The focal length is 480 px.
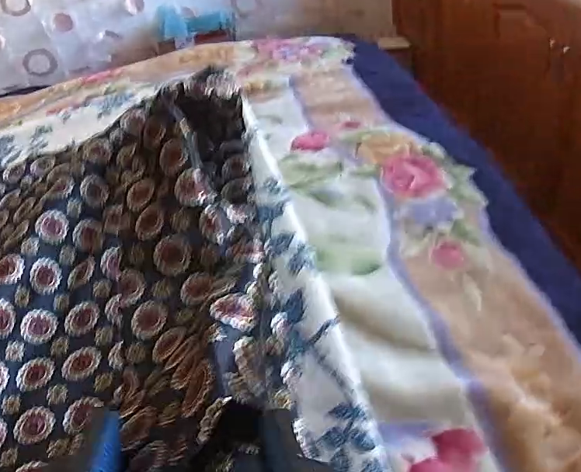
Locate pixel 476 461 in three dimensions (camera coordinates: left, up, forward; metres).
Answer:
(-0.182, -0.197, 0.390)

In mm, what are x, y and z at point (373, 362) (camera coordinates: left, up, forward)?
(-88, -126, 482)

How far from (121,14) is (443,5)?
1.216 meters

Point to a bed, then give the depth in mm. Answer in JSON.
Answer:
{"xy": [448, 316], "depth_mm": 527}

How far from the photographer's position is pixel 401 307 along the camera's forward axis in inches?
21.19

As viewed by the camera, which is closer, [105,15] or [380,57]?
[380,57]

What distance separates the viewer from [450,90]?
5.161ft

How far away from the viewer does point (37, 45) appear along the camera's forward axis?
5.610 ft

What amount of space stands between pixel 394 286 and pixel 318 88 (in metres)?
0.617

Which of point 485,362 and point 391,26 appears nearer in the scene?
point 485,362

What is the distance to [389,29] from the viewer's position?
190.5 cm

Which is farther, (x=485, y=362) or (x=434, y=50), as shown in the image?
(x=434, y=50)

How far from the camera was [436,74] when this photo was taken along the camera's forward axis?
64.55 inches

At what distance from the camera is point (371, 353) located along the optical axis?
490 millimetres

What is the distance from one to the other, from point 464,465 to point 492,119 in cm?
121.2

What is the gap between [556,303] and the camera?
0.536 meters

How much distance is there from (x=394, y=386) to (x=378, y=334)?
69mm

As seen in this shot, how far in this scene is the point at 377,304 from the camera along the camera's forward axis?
0.544 m
